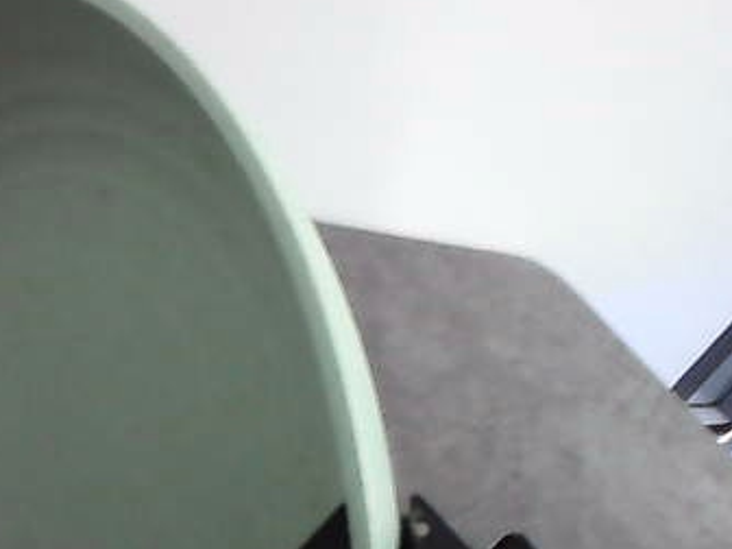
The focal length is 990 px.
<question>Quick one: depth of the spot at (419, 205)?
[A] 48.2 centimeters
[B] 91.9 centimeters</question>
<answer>[B] 91.9 centimeters</answer>
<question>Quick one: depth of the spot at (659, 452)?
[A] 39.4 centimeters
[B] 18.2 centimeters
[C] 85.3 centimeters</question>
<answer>[C] 85.3 centimeters</answer>
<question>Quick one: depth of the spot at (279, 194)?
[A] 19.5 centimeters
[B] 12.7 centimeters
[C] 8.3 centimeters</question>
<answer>[B] 12.7 centimeters</answer>
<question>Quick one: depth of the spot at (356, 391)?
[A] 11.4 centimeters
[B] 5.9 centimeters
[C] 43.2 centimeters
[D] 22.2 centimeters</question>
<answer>[A] 11.4 centimeters</answer>
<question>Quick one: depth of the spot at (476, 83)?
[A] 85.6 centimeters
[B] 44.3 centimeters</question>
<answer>[A] 85.6 centimeters</answer>
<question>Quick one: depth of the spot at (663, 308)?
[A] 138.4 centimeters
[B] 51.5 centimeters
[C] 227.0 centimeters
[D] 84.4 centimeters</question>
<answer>[A] 138.4 centimeters</answer>
